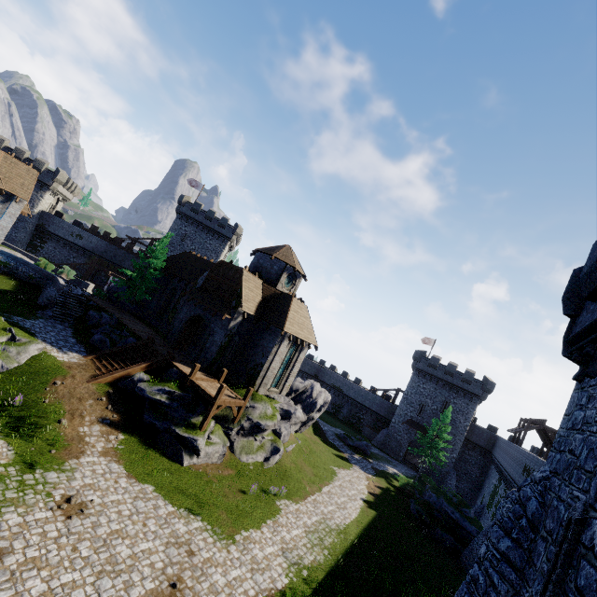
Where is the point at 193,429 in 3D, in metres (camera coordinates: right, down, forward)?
(-6.68, 8.34, 19.00)

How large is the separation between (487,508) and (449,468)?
10497 mm

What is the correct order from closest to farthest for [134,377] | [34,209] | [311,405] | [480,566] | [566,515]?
[566,515] → [480,566] → [134,377] → [311,405] → [34,209]

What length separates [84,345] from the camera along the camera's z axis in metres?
22.9

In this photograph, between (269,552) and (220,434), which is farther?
(220,434)

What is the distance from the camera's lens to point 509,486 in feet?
88.5

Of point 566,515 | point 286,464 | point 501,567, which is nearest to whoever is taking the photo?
point 566,515

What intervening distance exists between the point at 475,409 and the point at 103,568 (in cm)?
4783

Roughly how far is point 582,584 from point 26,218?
63.9 meters

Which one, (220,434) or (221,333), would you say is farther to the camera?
(221,333)

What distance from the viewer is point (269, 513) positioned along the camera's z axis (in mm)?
17641

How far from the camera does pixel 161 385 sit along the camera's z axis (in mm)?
19719

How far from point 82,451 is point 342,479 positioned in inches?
855

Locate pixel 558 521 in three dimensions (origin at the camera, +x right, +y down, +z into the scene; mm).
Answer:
(5701, 4903, 6551)

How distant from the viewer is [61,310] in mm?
26141

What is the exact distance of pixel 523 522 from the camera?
25.7ft

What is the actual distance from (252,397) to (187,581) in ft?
41.3

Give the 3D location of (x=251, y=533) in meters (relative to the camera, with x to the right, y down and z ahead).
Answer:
(-2.42, 12.07, 15.36)

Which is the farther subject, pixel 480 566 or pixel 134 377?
pixel 134 377

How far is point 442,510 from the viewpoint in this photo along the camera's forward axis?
28.0 metres

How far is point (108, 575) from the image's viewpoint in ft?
33.3

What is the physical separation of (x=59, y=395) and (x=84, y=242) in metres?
42.0

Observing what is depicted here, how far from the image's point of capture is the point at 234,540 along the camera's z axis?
14328mm
